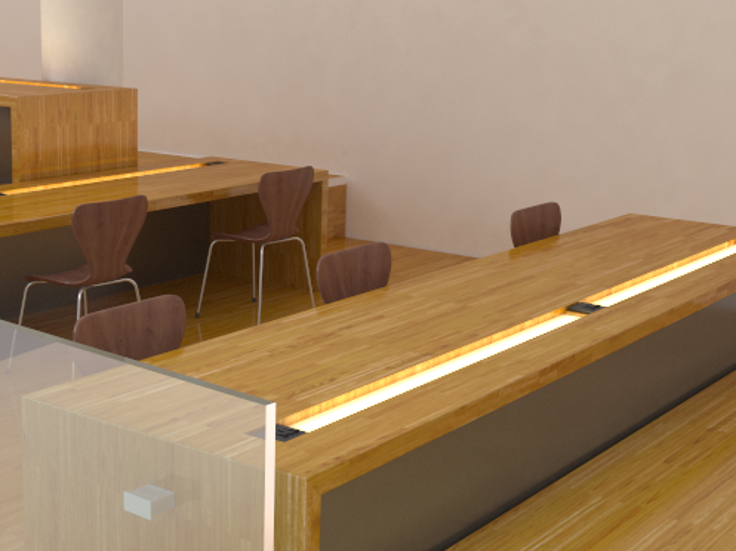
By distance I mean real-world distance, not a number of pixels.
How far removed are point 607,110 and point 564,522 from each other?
4166 mm

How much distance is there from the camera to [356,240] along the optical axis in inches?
309

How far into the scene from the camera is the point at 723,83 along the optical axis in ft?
21.4

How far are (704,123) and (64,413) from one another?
4697 mm

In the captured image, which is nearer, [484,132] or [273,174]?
[273,174]

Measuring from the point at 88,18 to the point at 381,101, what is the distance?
186 cm

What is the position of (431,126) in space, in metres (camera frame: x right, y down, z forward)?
(0.36, -0.85, 7.50)

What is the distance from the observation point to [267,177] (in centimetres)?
562

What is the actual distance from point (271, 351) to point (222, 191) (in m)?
2.66

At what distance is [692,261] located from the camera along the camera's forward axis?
456cm

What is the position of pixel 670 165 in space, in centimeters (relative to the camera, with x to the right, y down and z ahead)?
(152, -56, 675)

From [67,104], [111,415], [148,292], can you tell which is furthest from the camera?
[148,292]

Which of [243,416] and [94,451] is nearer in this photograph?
[243,416]

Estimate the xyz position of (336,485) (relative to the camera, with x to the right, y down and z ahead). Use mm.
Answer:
(-60, 394, 2486)

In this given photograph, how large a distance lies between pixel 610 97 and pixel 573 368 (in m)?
3.82

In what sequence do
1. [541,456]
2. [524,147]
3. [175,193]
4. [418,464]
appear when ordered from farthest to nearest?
[524,147] > [175,193] > [541,456] > [418,464]

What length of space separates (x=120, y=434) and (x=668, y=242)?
109 inches

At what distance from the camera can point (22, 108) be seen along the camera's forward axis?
5.75m

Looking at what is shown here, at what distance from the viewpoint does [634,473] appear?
337 cm

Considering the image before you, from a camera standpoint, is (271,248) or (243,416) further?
(271,248)

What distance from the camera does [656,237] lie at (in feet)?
16.0

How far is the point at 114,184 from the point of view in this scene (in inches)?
228

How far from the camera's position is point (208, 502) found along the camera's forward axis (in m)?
2.40
